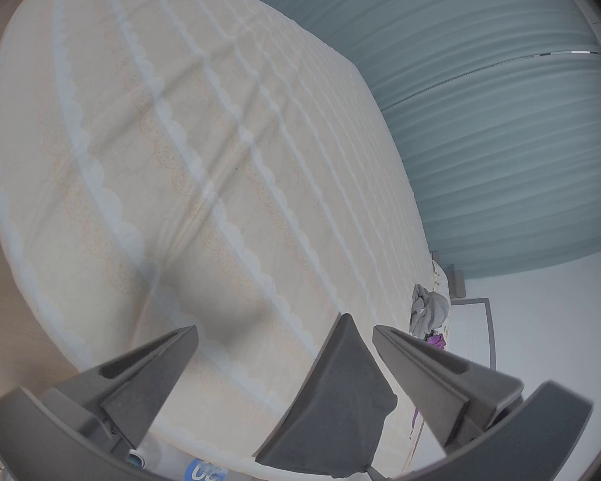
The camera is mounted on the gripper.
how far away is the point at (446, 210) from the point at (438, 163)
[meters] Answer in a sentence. A string stretched from the point at (438, 163) to the point at (446, 210) would measure 0.392 m.
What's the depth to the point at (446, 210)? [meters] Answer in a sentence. The camera sees the point at (446, 210) at a depth of 1.363 m.
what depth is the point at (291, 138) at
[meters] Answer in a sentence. The z-distance from the camera to the point at (291, 138) is 0.250 m.
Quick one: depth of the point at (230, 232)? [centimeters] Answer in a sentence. In camera coordinates, the point at (230, 232) has a depth of 16.1 cm.
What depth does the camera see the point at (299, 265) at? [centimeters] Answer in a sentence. Seen from the camera, the point at (299, 265) lies at a depth of 22.0 cm.
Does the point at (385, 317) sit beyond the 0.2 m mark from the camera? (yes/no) yes
